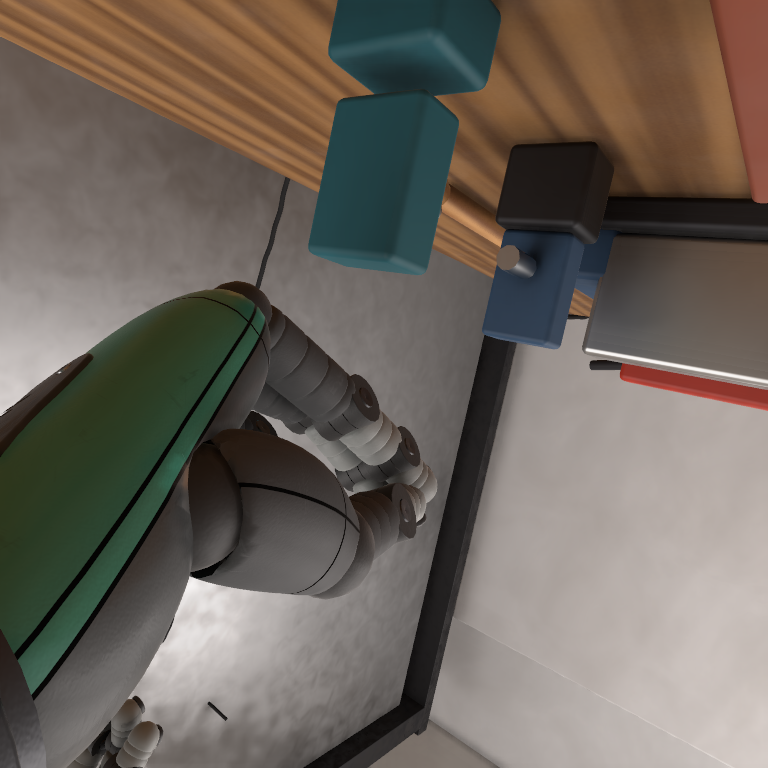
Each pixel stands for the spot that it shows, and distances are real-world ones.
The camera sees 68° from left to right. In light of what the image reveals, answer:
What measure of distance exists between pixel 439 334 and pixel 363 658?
3.636 feet

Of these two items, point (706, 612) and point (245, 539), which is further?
point (706, 612)

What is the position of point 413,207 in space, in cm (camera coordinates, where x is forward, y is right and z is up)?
(23.2, 1.2, 7.2)

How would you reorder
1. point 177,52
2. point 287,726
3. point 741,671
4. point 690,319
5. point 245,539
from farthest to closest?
point 741,671 > point 287,726 > point 690,319 > point 177,52 > point 245,539

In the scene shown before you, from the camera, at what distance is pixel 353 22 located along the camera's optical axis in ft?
0.781

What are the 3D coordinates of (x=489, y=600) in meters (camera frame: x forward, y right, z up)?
(2.287, 0.423, -0.867)

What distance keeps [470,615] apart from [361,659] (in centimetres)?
60.8

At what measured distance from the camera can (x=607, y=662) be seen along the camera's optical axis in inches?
78.93

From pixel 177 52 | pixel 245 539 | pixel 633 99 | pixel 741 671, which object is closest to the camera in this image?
pixel 245 539

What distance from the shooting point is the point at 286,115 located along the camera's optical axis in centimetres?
42.7

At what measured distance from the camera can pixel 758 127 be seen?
167mm

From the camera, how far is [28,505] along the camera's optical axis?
73 mm

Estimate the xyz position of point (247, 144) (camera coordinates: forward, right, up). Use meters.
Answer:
(0.523, -0.125, 0.219)

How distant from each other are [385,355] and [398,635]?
3.526 feet

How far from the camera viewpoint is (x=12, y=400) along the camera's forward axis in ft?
2.996

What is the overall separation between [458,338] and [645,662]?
1.267 meters

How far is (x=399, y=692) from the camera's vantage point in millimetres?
2163

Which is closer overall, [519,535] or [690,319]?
[690,319]

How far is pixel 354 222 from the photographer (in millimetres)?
240

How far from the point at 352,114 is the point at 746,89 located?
0.150 m

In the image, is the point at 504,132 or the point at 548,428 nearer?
the point at 504,132

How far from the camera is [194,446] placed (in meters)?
0.096

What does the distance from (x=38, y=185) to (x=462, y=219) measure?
711mm
